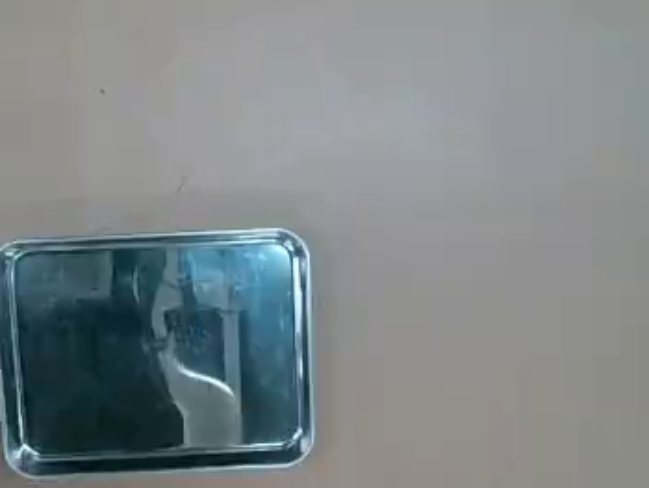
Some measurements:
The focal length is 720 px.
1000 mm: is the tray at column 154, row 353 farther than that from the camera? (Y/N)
N
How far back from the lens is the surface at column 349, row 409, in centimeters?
The depth is 62.9 cm.
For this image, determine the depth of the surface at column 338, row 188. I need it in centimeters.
I'd say 61.7 cm.
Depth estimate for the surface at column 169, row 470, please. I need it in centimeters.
About 60.6 cm from the camera.
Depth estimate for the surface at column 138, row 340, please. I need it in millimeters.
Depth: 593 mm.
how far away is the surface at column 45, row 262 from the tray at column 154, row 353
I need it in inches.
Around 4.7 in.
